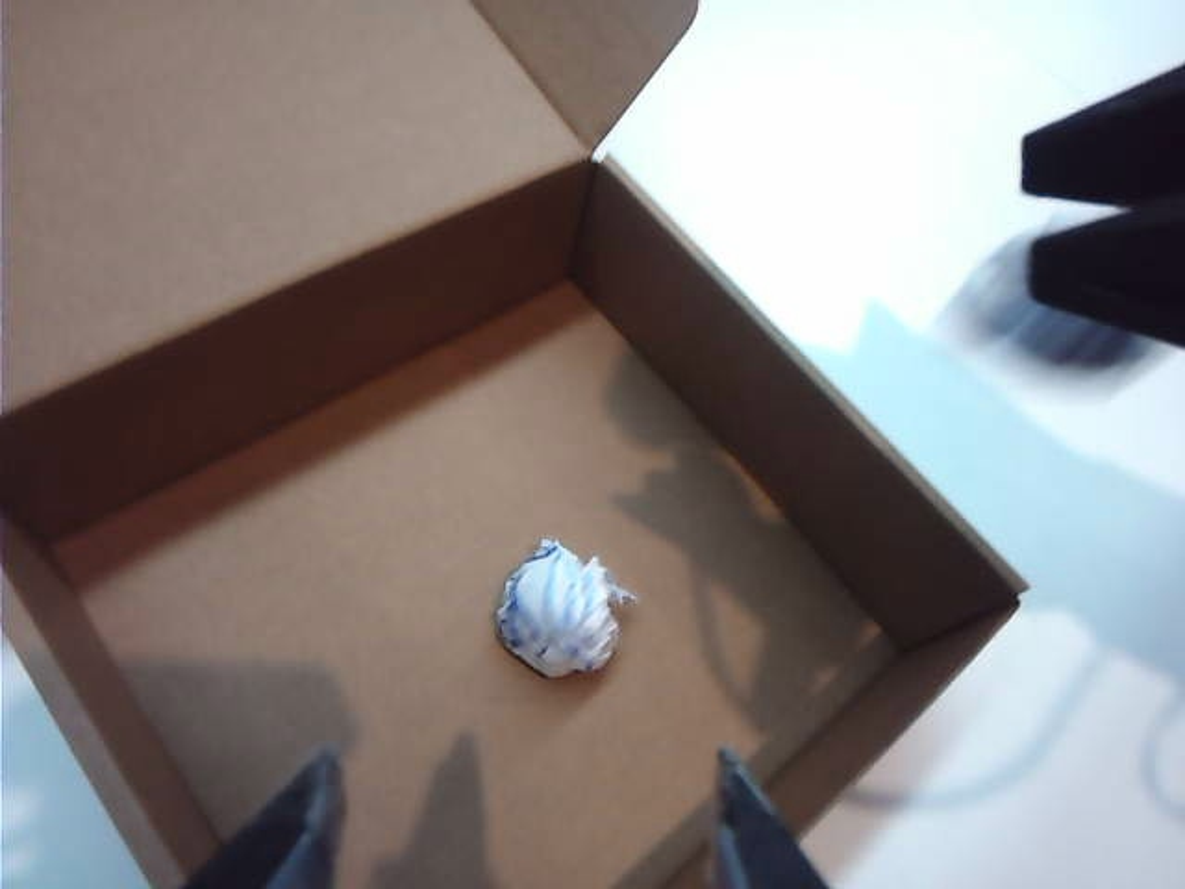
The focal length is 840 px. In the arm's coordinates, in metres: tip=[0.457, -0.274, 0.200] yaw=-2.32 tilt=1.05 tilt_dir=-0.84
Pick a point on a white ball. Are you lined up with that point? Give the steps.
White ball: pixel (560, 613)
Going straight down, the gripper lands at: (481, 882)
Gap right in the image ~ 0.014 m
Gap up in the image ~ 0.065 m
Image right, in the arm's axes = (cos(yaw), sin(yaw)) = (cos(-2.32), sin(-2.32)) = (-0.681, -0.732)
Image up, in the arm's axes = (-sin(yaw), cos(yaw)) = (0.732, -0.681)
Move = gap right * image right + gap up * image up = 0.014 * (-0.681, -0.732) + 0.065 * (0.732, -0.681) = (0.038, -0.055) m
New position = tip + move = (0.457, -0.274) + (0.038, -0.055) = (0.495, -0.329) m
Distance to move = sqrt(0.038**2 + (-0.055)**2) = 0.067 m
Lined up (within 0.02 m)? 0.067 >= 0.02, so no
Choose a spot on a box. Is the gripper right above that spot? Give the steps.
Box: pixel (558, 243)
Going straight down, the gripper lands at: (481, 882)
Gap right in the image ~ 0.007 m
Gap up in the image ~ 0.201 m
Image right, in the arm's axes = (cos(yaw), sin(yaw)) = (cos(-2.32), sin(-2.32)) = (-0.681, -0.732)
Image up, in the arm's axes = (-sin(yaw), cos(yaw)) = (0.732, -0.681)
Move = gap right * image right + gap up * image up = 0.007 * (-0.681, -0.732) + 0.201 * (0.732, -0.681) = (0.142, -0.142) m
New position = tip + move = (0.457, -0.274) + (0.142, -0.142) = (0.599, -0.416) m
Distance to move = sqrt(0.142**2 + (-0.142)**2) = 0.201 m
Lined up (within 0.02 m)? 0.201 >= 0.02, so no
